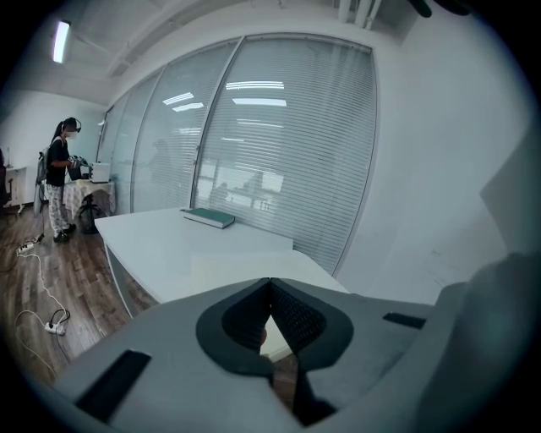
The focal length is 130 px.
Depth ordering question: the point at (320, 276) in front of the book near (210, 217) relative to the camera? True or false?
true
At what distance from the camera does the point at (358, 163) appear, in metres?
0.588 metres
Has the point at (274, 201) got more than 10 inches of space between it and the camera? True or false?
true
